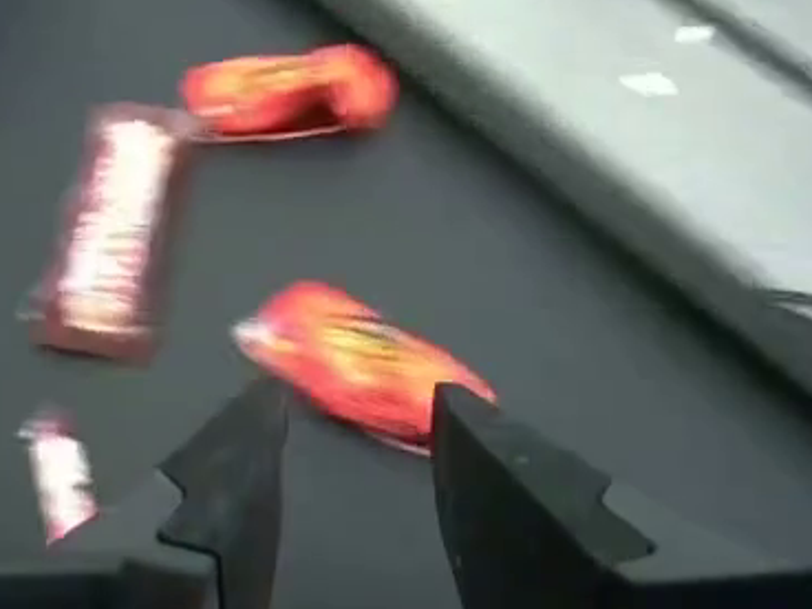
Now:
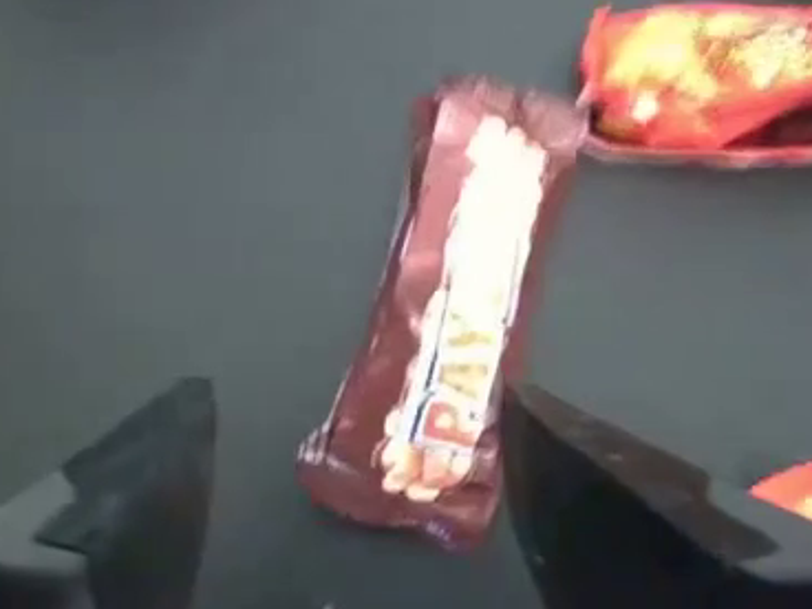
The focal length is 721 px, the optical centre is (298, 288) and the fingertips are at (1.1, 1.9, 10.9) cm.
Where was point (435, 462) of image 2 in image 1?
[101, 306]
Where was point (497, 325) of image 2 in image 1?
[136, 226]
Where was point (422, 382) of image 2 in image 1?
[91, 259]
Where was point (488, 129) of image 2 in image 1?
[134, 126]
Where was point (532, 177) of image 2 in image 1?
[163, 149]
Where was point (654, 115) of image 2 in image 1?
[223, 115]
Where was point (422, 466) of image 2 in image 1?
[90, 308]
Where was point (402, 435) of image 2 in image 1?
[78, 292]
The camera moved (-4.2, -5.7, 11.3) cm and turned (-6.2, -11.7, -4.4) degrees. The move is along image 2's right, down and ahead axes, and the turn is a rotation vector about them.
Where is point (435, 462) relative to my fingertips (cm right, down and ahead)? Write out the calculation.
In image 1: (101, 306)
Lens distortion: small
Corrected for the turn = (101, 306) rotated by (6.2, 11.7, 4.4) degrees = (255, 219)
Shift in y = 219 - 462 = -243 px
Pixels from centre = 219 - 288 = -69 px
Depth = (focal length * move down - pixels from centre * move ahead) / shift = (721 * (-5.7) - (-69) * 11.3) / (-243) = (-4109.7 - (-779.7)) / (-243) = -3330 / (-243) = 13.7 cm
Right of the camera = (x - centre x) * depth / focal length = (435 - 298) * 13.7 / 721 = 2.6 cm
Down from the camera = (y - centre y) * depth / focal length = (462 - 288) * 13.7 / 721 = 3.3 cm
From the fingertips = (right, down, depth) - fingertips = (2.6, 3.3, 13.7) - (1.1, 1.9, 10.9) = (1.5, 1.4, 2.8) cm
Between the fingers? no
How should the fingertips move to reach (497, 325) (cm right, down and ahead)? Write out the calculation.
In image 1: (136, 226)
Lens distortion: small
Corrected for the turn = (136, 226) rotated by (6.2, 11.7, 4.4) degrees = (293, 142)
Shift in x = 293 - 497 = -204 px
Pixels from centre = 293 - 298 = -5 px
Depth = (focal length * move right - pixels from centre * move ahead) / shift = (721 * (-4.2) - (-5) * 11.3) / (-204) = (-3028.2 - (-56.5)) / (-204) = -2971.7 / (-204) = 14.6 cm
Right of the camera = (x - centre x) * depth / focal length = (497 - 298) * 14.6 / 721 = 4.0 cm
Down from the camera = (y - centre y) * depth / focal length = (325 - 288) * 14.6 / 721 = 0.7 cm
From the fingertips = (right, down, depth) - fingertips = (4.0, 0.7, 14.6) - (1.1, 1.9, 10.9) = (2.9, -1.2, 3.7) cm
Between the fingers? no
